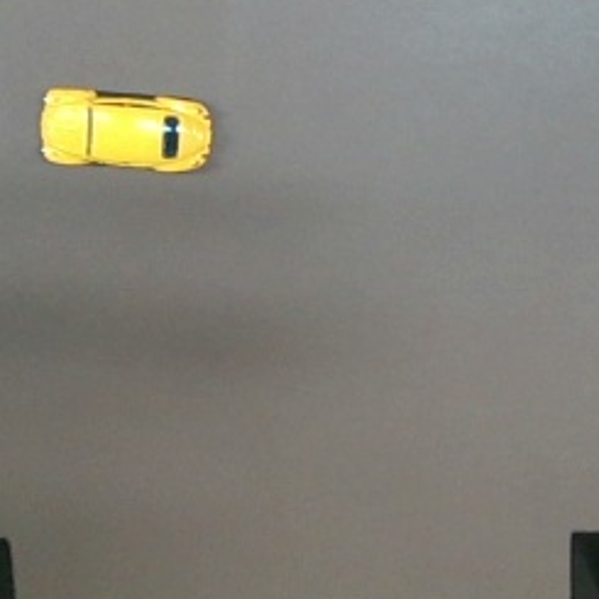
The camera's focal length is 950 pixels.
narrower than 2.3 cm, the yellow beetle car? (yes/no)
Answer: no
Need depth of the yellow beetle car from the camera. [cm] Round it. Just the number.
Answer: 57
Next: overall length of the yellow beetle car. [cm] Round it. Just the number.
Answer: 10
